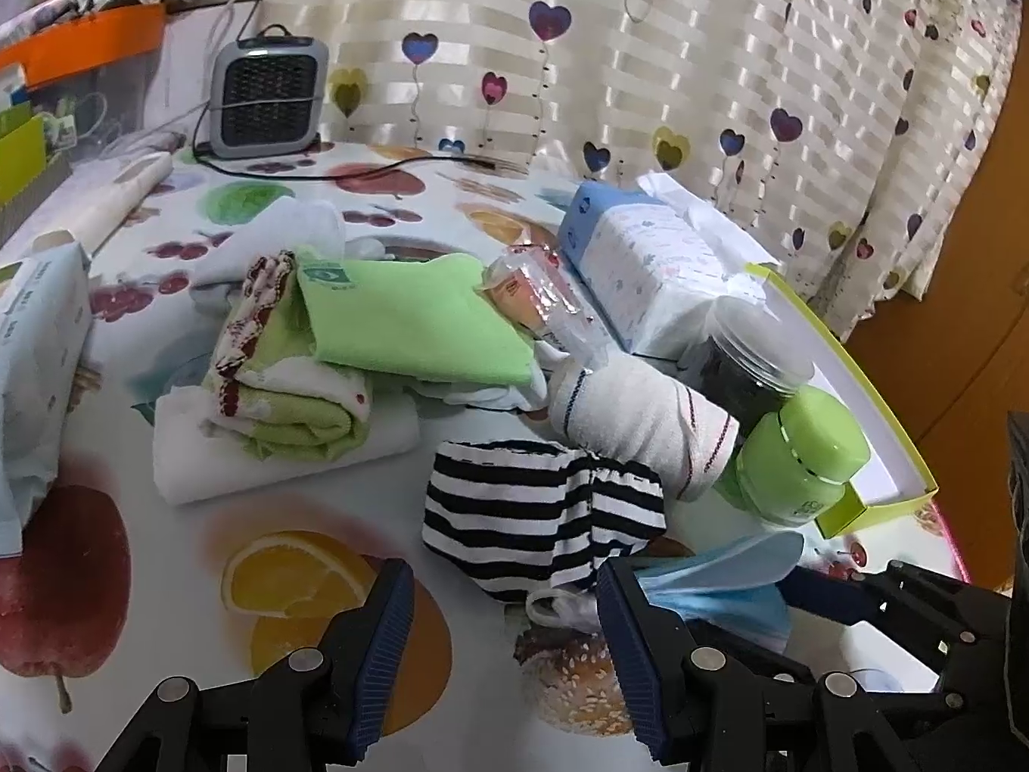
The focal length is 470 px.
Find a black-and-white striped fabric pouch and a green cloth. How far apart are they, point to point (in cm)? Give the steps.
Black-and-white striped fabric pouch: pixel (526, 516), depth ≈ 14.6 cm
Green cloth: pixel (405, 318), depth ≈ 15.8 cm
Difference in the image plane ≈ 8.0 cm
Depth difference = 15.8 - 14.6 = 1.2 cm
Straight-line distance = √(difference in the image plane² + depth difference²) = √(8.0² + 1.2²) = 8.1 cm
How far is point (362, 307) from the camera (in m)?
0.153
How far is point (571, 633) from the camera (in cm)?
15.4
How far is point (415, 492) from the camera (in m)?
0.173
